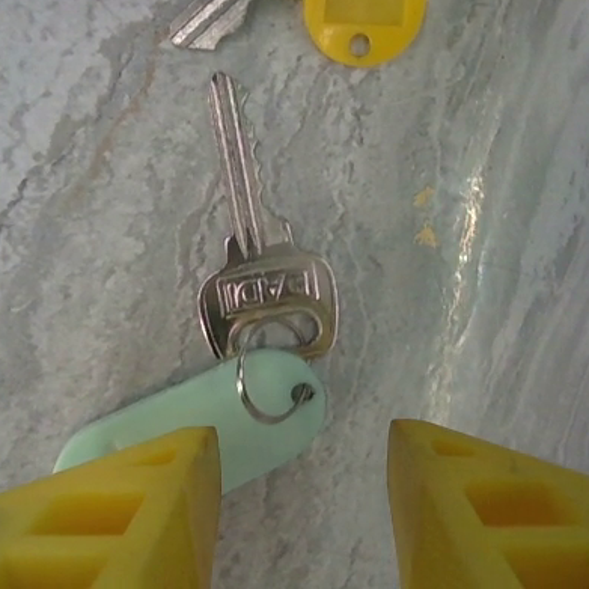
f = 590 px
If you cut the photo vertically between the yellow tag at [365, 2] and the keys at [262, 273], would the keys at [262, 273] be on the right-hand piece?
no
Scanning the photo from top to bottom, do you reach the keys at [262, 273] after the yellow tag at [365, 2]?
yes
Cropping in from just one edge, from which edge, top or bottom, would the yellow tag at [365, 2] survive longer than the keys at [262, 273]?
bottom
